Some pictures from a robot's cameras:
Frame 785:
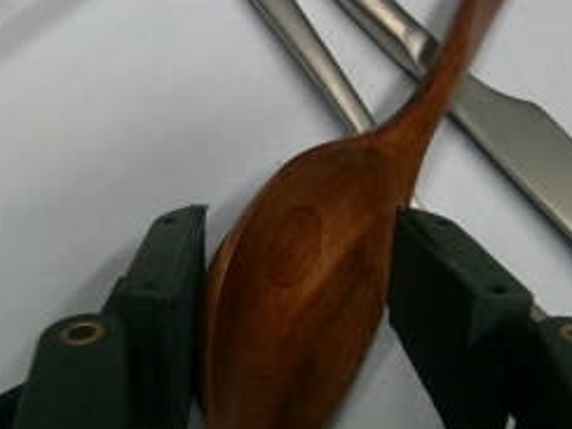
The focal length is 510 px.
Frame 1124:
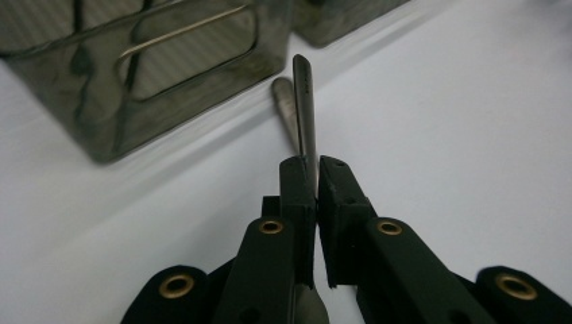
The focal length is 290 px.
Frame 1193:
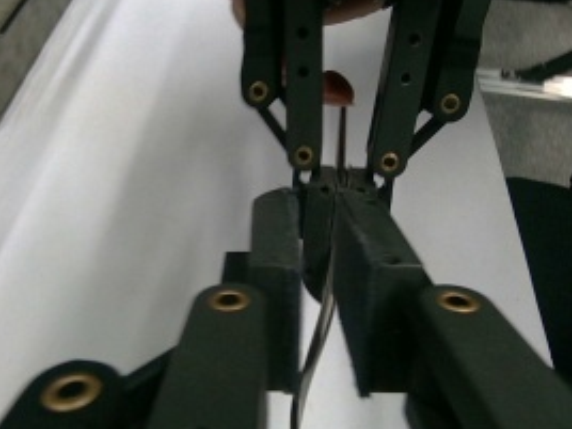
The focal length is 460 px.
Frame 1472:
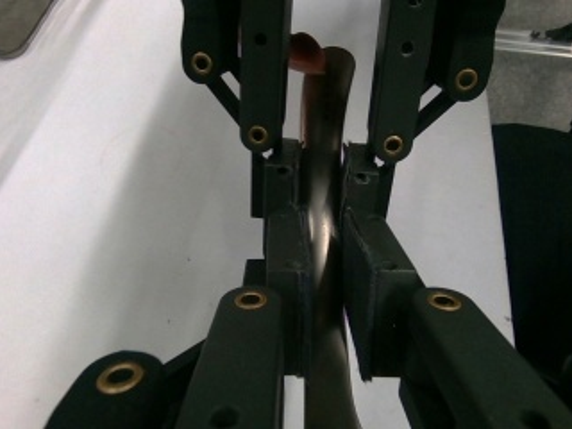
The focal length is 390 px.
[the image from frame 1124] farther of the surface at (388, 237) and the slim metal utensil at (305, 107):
slim metal utensil at (305, 107)
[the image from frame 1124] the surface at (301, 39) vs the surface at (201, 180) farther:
surface at (301, 39)
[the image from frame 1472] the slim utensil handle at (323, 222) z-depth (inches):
3.9
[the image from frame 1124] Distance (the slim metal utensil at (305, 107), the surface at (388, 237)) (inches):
3.4
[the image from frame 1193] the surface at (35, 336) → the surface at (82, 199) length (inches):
2.5
